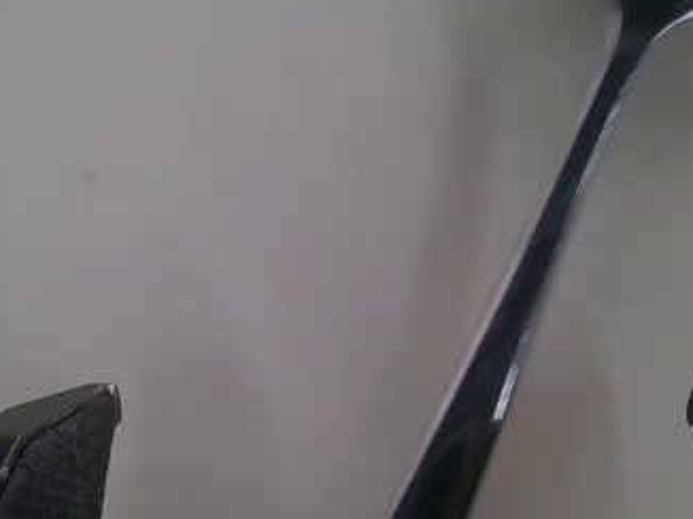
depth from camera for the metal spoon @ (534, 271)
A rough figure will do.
about 12 cm
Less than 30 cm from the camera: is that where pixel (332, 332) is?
yes
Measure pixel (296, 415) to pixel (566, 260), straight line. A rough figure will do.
about 4 cm
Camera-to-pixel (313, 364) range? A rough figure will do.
about 12 cm
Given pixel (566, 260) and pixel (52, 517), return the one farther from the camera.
pixel (566, 260)
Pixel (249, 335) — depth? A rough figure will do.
about 12 cm
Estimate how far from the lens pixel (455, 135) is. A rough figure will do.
about 13 cm
